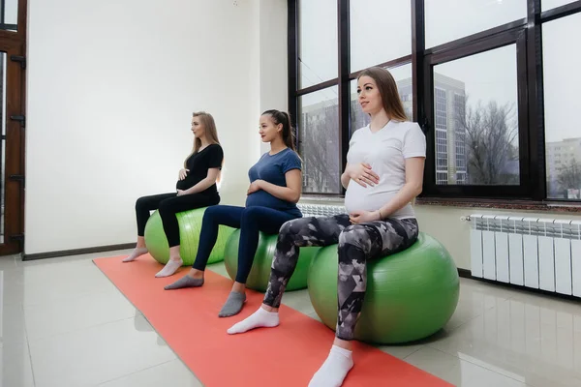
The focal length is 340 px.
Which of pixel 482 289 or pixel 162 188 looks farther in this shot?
pixel 162 188

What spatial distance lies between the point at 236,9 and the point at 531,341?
4480mm

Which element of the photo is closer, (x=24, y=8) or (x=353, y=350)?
(x=353, y=350)

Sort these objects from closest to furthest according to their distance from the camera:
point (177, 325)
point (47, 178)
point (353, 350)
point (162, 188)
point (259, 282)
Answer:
point (353, 350) < point (177, 325) < point (259, 282) < point (47, 178) < point (162, 188)

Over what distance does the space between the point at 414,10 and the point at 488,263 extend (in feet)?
7.02

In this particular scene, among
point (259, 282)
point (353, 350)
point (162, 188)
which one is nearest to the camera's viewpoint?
point (353, 350)

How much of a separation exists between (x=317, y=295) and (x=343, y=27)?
3146mm

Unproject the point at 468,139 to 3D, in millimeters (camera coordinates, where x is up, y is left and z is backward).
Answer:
(418, -1380, -2648)

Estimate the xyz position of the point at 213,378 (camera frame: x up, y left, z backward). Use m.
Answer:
(-0.65, 0.27, -1.19)

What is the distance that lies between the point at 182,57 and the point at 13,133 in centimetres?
186

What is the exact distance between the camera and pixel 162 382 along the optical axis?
1190 mm

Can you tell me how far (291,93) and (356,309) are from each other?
3615 mm

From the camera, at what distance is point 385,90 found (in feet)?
5.06

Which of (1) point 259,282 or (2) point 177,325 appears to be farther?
(1) point 259,282

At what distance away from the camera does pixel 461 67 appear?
8.76ft

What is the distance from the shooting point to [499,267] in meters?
2.23

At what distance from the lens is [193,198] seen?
8.71ft

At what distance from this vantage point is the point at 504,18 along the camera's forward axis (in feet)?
7.93

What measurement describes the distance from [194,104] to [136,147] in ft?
2.78

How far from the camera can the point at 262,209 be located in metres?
1.84

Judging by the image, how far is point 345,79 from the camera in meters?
3.65

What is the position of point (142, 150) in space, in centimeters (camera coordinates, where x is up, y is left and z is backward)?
(47, 160, -369)

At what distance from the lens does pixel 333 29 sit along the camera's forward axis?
387 cm
